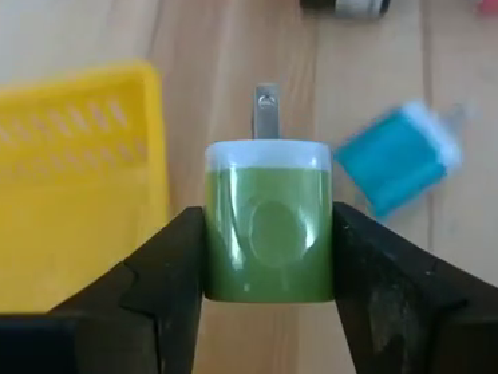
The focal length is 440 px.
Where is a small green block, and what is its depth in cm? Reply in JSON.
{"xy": [265, 207], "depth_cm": 8.9}
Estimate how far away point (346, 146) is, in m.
0.145
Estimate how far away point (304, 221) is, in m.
0.090
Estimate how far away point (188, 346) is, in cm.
8.1
